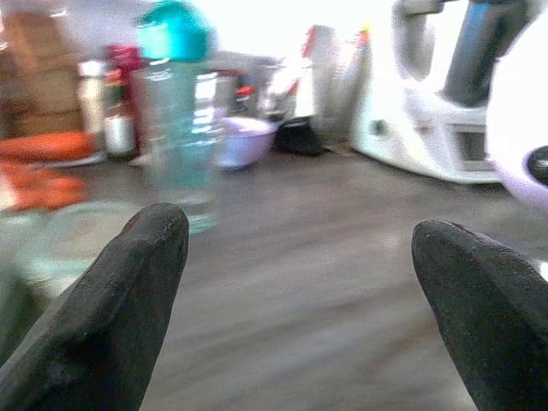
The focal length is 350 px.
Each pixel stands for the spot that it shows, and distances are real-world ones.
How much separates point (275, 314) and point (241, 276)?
0.051 meters

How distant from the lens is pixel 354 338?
0.231 m

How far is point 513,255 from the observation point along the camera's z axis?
72 mm

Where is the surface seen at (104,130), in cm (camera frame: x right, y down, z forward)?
(-25.0, -10.6, 49.6)

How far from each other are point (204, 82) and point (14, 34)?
30.8cm

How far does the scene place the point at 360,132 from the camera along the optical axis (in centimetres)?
66.0

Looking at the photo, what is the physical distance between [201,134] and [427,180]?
1.339 feet

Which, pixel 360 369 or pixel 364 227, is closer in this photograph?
pixel 360 369

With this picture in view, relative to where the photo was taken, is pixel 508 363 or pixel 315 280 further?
pixel 315 280

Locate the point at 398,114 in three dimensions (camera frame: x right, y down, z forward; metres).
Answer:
(0.187, -0.140, 0.539)

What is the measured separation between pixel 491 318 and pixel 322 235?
0.962 feet

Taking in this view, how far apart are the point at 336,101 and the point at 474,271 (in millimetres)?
674

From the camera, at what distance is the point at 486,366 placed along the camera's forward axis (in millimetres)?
69

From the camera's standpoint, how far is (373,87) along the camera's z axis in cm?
59.8

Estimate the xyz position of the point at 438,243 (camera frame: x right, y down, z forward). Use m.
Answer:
(0.041, 0.010, 0.089)

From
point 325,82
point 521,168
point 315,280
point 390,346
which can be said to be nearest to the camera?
point 521,168

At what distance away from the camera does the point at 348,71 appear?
2.253ft

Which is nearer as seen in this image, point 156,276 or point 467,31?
point 156,276

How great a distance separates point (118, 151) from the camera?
50.2 centimetres

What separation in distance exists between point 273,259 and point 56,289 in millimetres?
166

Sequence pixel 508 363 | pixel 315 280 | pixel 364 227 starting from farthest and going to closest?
pixel 364 227 → pixel 315 280 → pixel 508 363

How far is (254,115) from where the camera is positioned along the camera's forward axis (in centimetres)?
62.8

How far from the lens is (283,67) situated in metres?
0.645
